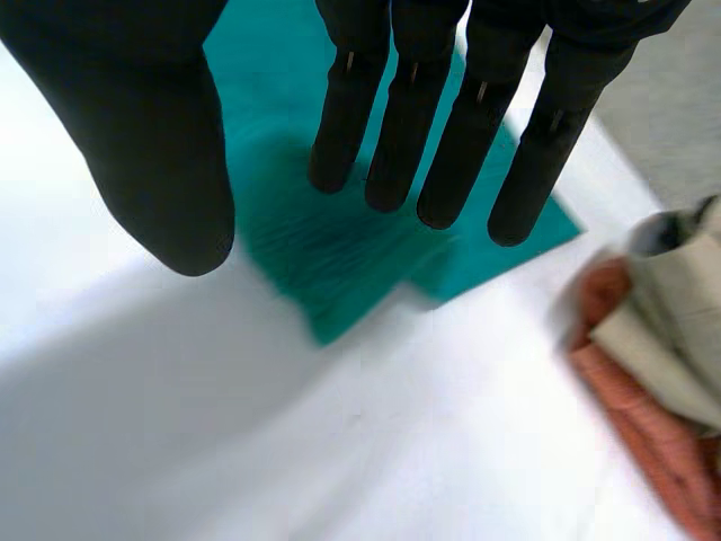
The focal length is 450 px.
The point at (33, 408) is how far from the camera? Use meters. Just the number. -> 0.152
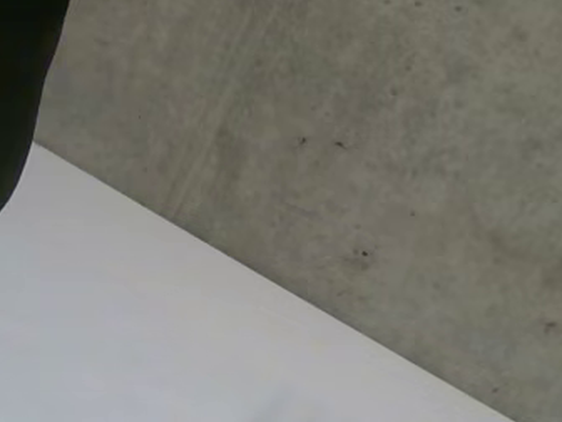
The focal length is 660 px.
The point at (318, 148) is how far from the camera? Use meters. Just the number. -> 0.693
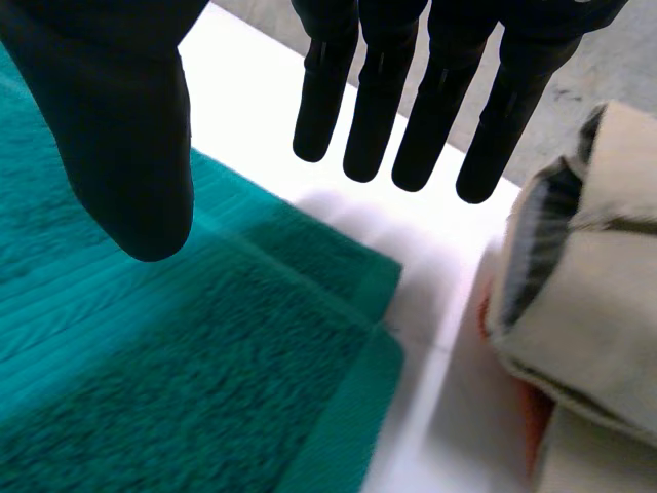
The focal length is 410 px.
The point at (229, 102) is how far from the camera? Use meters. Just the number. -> 0.279
